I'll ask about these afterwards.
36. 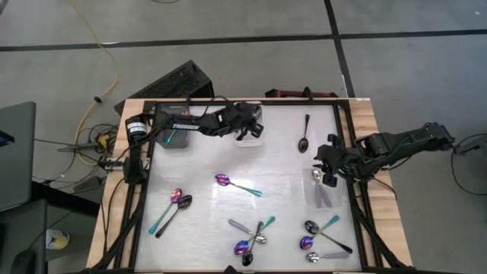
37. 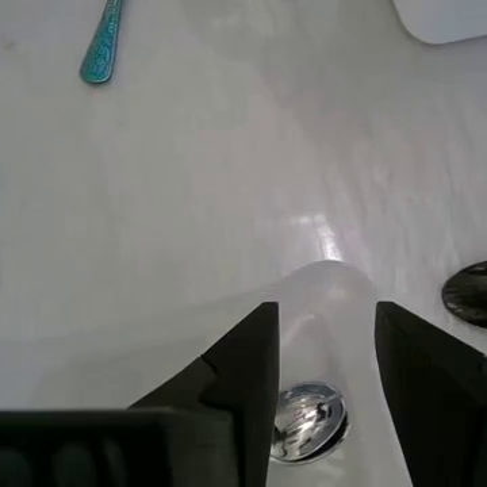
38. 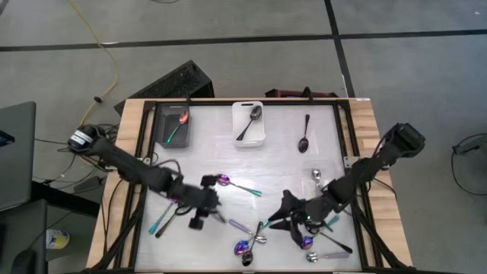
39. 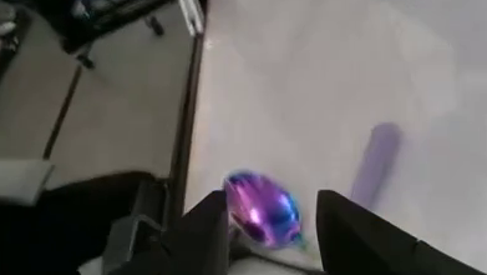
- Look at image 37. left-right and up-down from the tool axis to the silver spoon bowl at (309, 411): Left 0.0 cm, down 9.3 cm.
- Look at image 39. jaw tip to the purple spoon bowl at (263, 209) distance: 15.2 cm.
